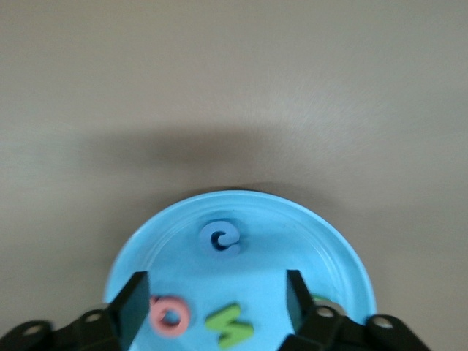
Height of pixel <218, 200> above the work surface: 15 millimeters
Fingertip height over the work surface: 64 millimeters
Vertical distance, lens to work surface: 219 millimeters
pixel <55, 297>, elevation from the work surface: 0 millimeters
